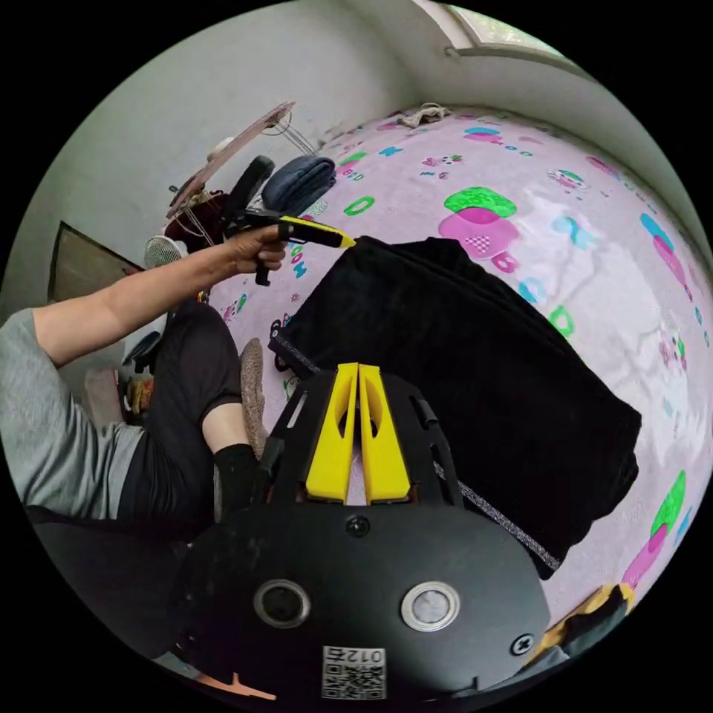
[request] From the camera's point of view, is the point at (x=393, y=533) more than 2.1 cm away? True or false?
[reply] True
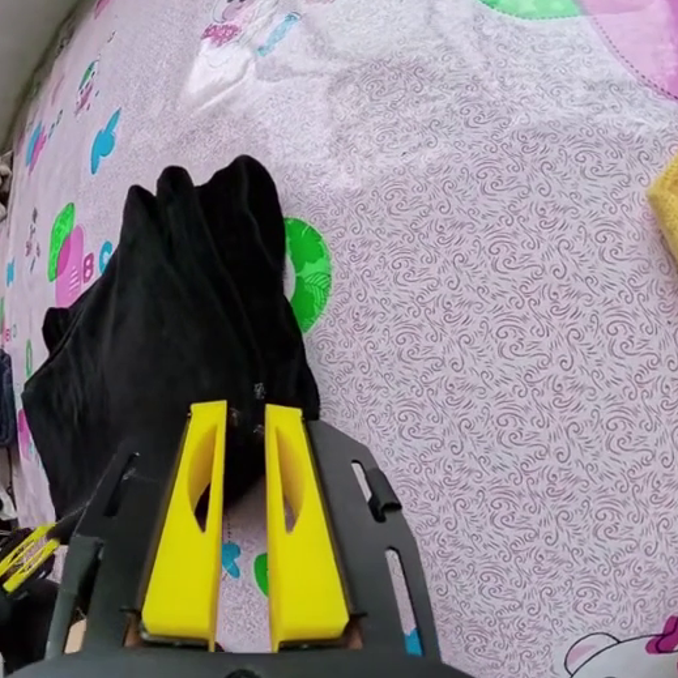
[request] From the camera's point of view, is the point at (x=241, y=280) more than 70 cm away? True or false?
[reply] False
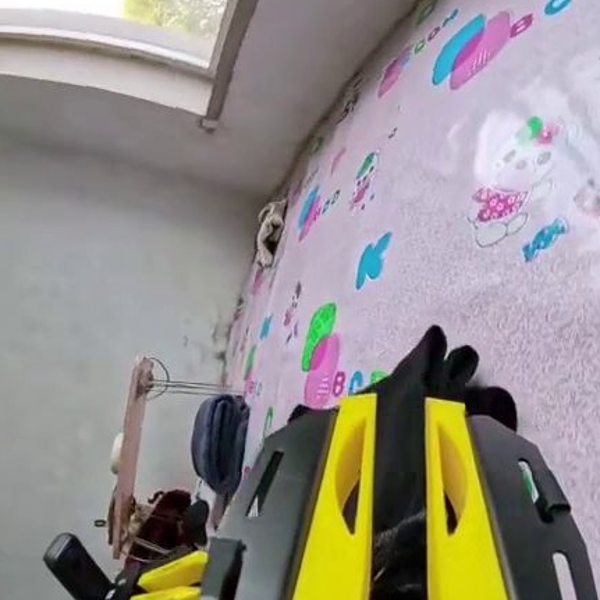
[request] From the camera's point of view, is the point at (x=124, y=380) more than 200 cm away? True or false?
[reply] True
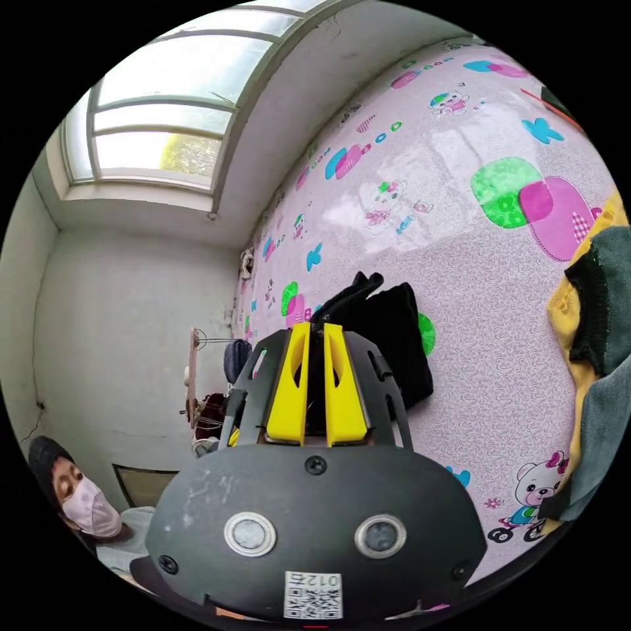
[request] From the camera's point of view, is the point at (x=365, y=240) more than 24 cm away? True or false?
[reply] True
